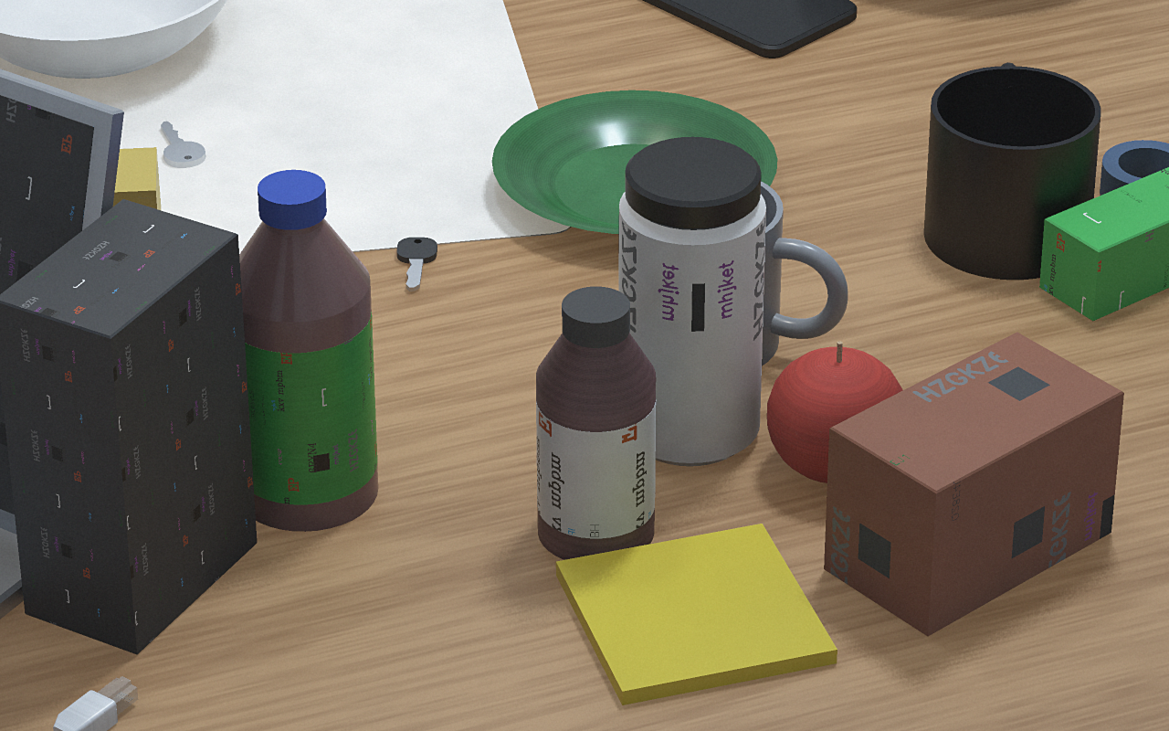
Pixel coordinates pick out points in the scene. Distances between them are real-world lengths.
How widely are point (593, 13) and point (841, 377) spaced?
0.48 metres

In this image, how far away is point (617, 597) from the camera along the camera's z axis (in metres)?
1.67

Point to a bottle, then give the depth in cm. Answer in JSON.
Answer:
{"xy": [307, 362], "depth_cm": 167.8}

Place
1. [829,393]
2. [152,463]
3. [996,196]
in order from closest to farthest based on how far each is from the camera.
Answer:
[152,463] → [829,393] → [996,196]

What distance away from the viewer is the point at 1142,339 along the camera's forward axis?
1.86 meters

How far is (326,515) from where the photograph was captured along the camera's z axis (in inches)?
67.95

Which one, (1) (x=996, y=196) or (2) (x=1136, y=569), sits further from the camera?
(1) (x=996, y=196)

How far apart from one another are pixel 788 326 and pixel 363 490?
0.772ft

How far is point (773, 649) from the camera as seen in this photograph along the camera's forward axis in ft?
5.39

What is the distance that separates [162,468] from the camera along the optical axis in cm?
162.6

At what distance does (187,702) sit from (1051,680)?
14.64 inches

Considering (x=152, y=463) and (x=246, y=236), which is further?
(x=246, y=236)

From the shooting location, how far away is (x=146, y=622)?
1.65 metres

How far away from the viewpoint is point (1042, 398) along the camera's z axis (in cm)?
167.8

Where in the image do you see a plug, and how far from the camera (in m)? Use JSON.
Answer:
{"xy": [98, 707], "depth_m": 1.602}

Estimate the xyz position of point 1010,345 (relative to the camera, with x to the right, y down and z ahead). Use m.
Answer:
(0.192, -0.009, 1.713)

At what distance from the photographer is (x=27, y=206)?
166.4 cm

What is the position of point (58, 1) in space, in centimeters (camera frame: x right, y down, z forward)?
(-29.7, -20.6, 214.5)

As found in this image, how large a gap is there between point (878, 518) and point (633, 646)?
0.397 feet
